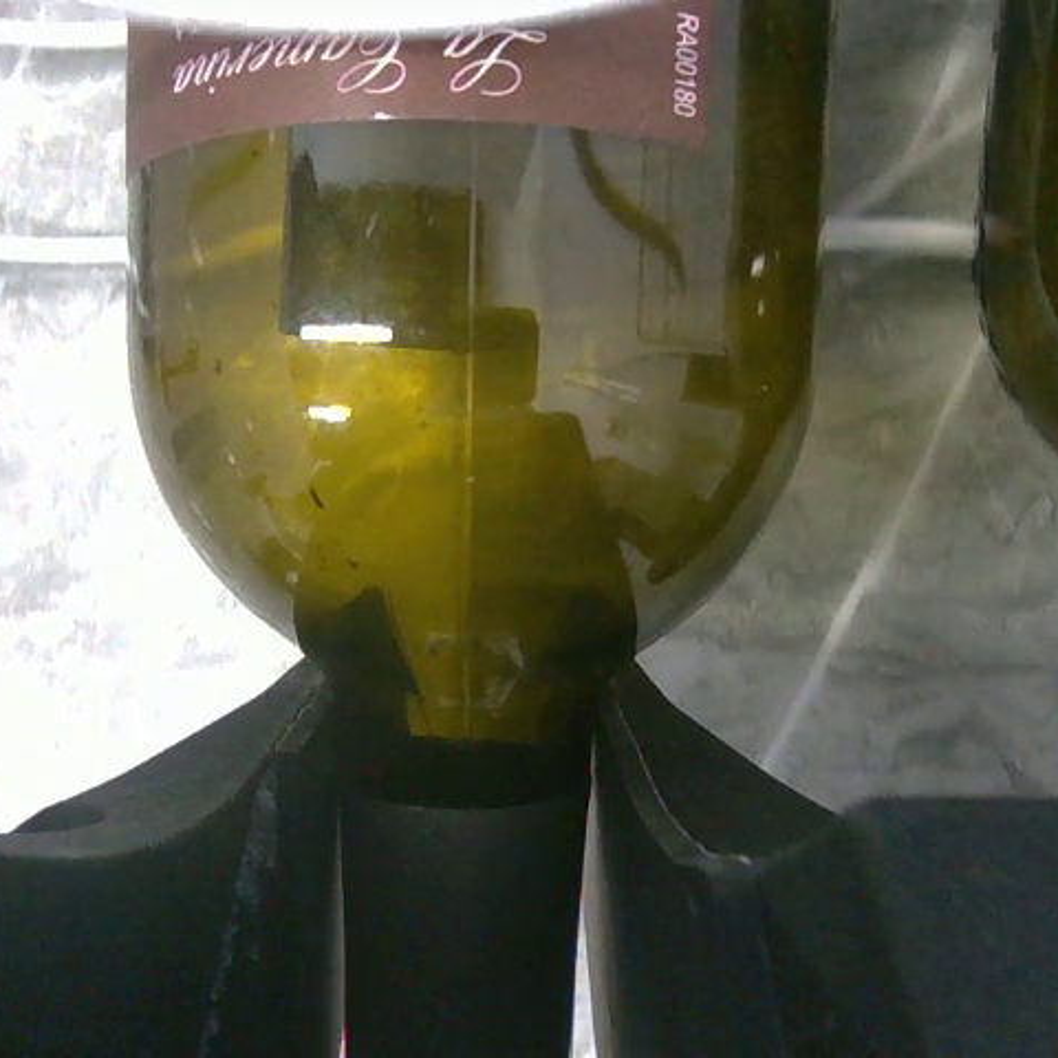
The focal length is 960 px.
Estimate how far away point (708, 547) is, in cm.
9.9
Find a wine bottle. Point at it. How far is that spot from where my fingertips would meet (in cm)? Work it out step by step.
Where the fingertips would meet: at (476, 645), depth: about 14.9 cm
Wine bottle: at (479, 221), depth: about 7.7 cm
Forward = object depth - fingertip depth = 7.7 - 14.9 = -7.2 cm
Right of the fingertips: about 0.3 cm
Down from the fingertips: about -4.3 cm
Straight-line distance = sqrt(forward^2 + right^2 + down^2) = sqrt((-7.2)^2 + 0.3^2 + (-4.3)^2) = 8.4 cm
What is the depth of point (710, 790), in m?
0.082
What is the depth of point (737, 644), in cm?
16.6
